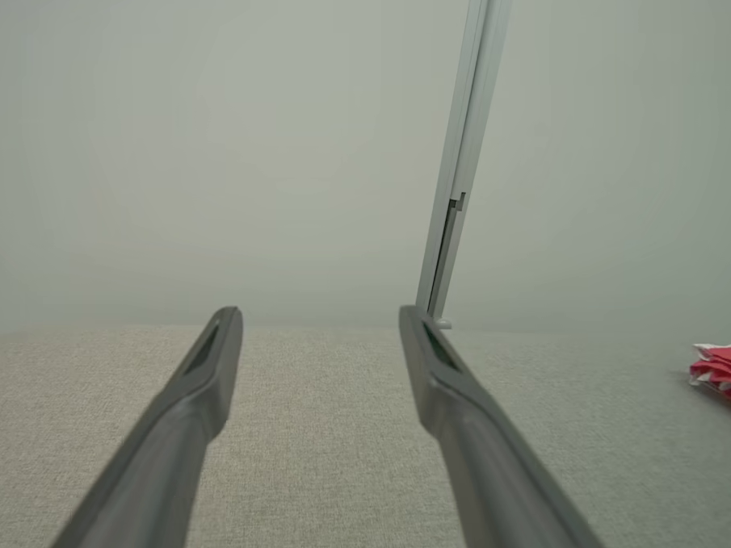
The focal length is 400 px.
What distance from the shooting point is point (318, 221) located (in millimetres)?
690

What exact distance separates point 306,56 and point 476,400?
0.625 m

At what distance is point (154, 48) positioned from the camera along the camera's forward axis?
0.528m

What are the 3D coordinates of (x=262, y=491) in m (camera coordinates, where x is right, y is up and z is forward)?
(-0.066, -0.139, 0.250)

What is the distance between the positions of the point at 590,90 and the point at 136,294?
33.97 inches

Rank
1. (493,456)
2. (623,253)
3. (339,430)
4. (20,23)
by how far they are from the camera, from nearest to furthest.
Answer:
(493,456), (339,430), (20,23), (623,253)

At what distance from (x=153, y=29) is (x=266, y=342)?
0.470m

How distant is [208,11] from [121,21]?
0.121m

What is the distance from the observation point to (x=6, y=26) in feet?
1.539

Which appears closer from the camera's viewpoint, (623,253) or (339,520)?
(339,520)

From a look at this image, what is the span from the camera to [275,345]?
16.86 inches

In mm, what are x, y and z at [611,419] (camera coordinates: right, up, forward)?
(215, -128, 368)

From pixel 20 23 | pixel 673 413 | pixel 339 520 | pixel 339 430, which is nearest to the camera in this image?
pixel 339 520

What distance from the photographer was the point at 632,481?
30.1 centimetres

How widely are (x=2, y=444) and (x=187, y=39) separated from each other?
538mm

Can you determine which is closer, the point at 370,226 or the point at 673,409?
the point at 673,409

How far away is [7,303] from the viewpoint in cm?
62.3

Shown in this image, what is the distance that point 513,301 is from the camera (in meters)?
0.850

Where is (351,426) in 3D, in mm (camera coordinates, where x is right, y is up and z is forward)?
(-11, -120, 315)

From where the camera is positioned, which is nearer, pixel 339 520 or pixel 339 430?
pixel 339 520

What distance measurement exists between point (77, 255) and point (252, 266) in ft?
0.952

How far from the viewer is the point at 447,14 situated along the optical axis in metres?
0.602

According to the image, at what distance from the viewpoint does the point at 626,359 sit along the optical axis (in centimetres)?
49.2
